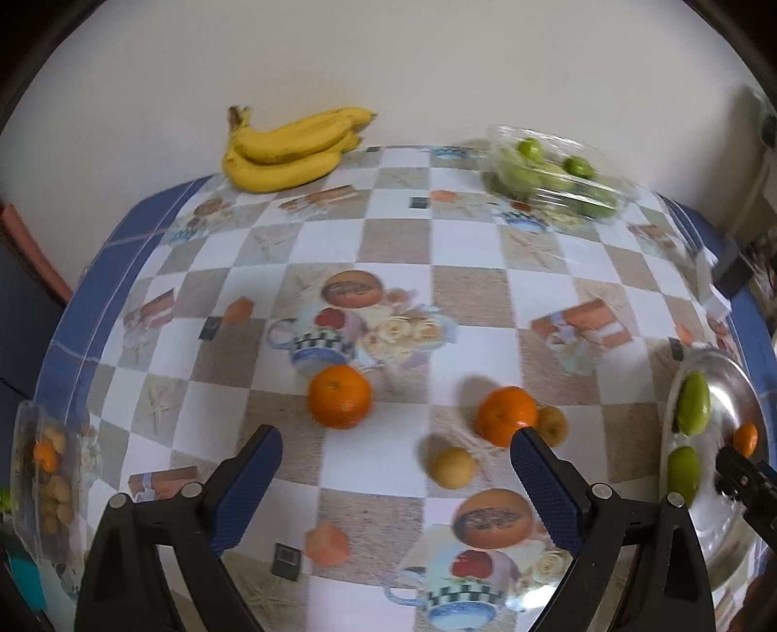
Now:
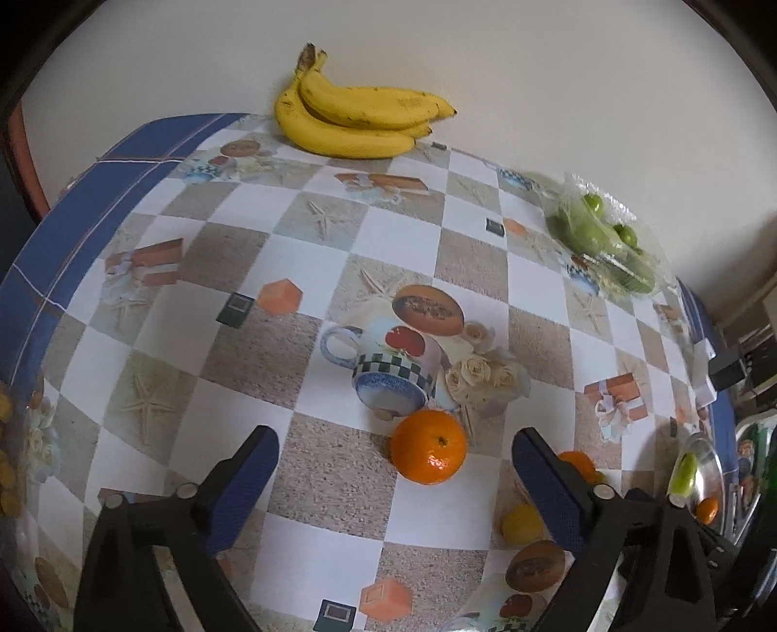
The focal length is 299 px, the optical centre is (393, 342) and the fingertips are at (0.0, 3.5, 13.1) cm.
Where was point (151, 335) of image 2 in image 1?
[158, 361]
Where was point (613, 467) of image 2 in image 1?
[586, 402]
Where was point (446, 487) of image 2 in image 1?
[372, 436]
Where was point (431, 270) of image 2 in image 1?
[354, 257]
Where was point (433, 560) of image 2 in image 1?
[367, 506]
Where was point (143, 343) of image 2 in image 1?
[153, 368]
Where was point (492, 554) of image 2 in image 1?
[430, 502]
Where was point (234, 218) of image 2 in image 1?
[206, 263]
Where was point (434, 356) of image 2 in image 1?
[354, 325]
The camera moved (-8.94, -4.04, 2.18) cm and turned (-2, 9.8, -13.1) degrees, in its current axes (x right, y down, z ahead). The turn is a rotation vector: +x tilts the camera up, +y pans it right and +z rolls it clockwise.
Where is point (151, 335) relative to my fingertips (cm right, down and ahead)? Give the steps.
Same point in image 1: (158, 361)
Lens distortion: too large to triangulate
Estimated depth ≈ 15.8 cm
Right of the camera ≈ -16.9 cm
Down from the camera ≈ -0.5 cm
Offset = (right, down, depth) − fingertips = (-16.9, -0.5, 15.8) − (0.0, 3.5, 13.1) = (-16.9, -4.0, 2.7) cm
Is that point where the fingertips would close? no
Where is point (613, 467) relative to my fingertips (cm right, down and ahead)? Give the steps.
Same point in image 1: (586, 402)
Lens distortion: too large to triangulate
Estimated depth ≈ 18.6 cm
Right of the camera ≈ 18.6 cm
Down from the camera ≈ 10.6 cm
Offset = (right, down, depth) − fingertips = (18.6, 10.6, 18.6) − (0.0, 3.5, 13.1) = (18.6, 7.1, 5.5) cm
Is that point where the fingertips would close? no
